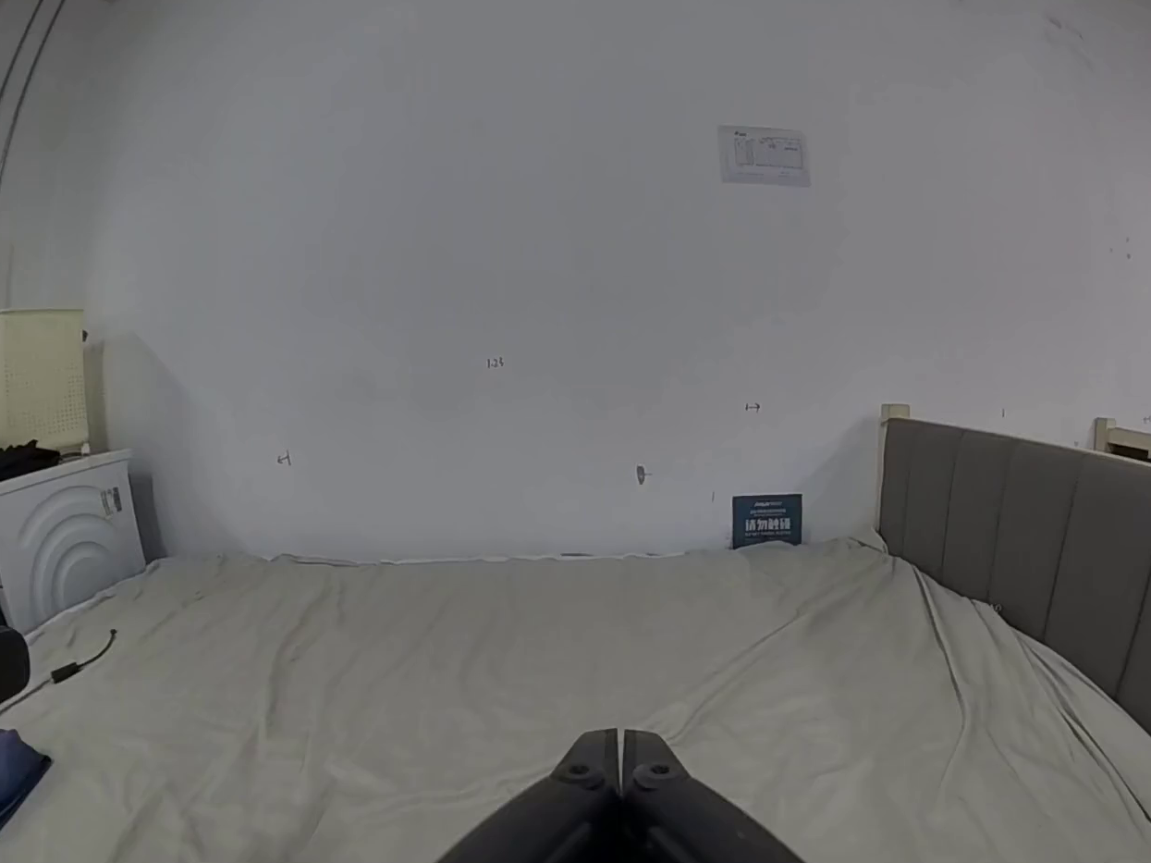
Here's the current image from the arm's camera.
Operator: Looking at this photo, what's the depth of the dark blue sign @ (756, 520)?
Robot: 127.5 centimeters
